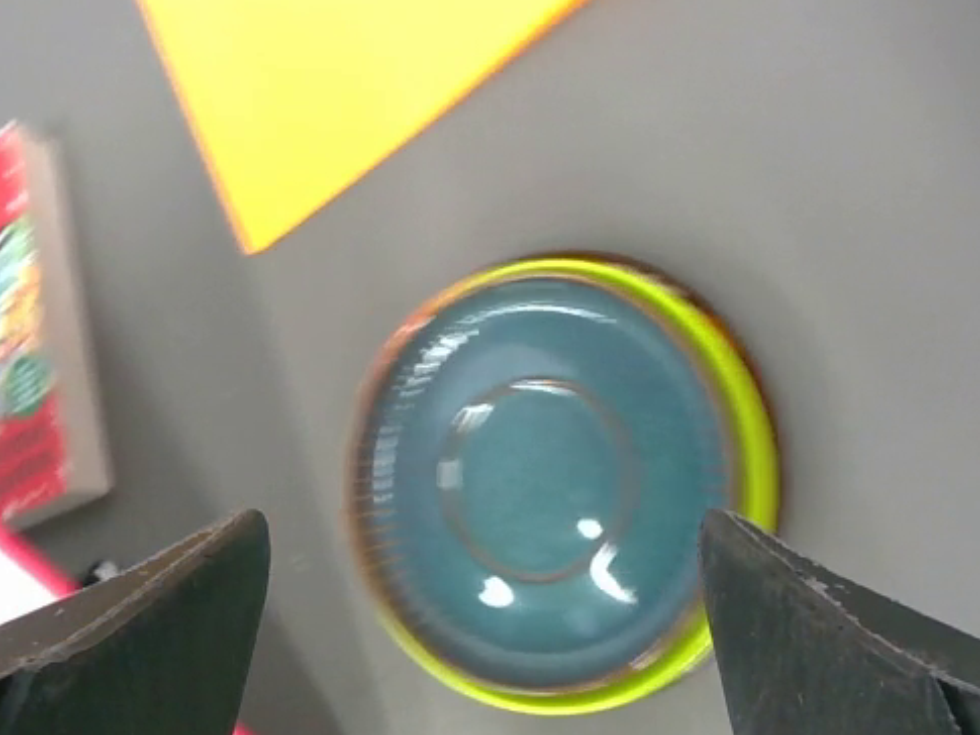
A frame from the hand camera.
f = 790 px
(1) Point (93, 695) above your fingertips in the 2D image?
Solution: no
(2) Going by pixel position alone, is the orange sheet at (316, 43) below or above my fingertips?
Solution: above
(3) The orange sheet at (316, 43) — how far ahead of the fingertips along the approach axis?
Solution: 0.278 meters
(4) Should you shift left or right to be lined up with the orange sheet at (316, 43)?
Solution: left
